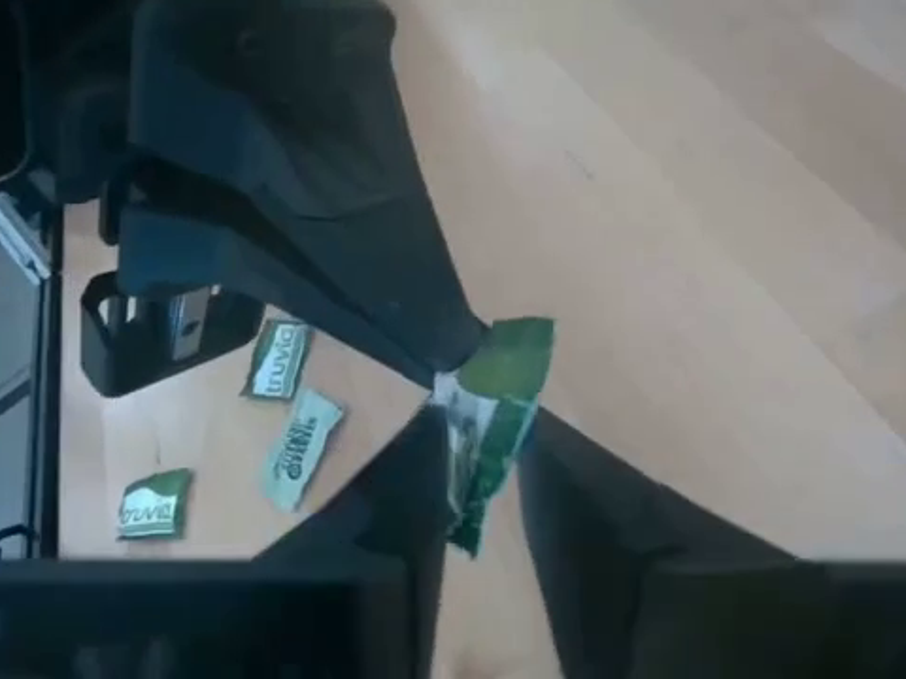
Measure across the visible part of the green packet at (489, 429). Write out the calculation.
Real span ≈ 1.3 cm
Opposite edges: (443, 416), (523, 440)
Apparent span = √((523 − 443)² + (440 − 416)²) = 84 px
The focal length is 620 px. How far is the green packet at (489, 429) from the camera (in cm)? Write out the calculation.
Depth = focal length × real span / apparent span = 620 × 1.3 / 84 = 9.6 cm
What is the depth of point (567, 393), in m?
0.27
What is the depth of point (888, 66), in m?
0.27
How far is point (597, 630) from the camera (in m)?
0.08
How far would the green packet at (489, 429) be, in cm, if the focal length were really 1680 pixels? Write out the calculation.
Depth = focal length × real span / apparent span = 1680 × 1.3 / 84 = 26.0 cm
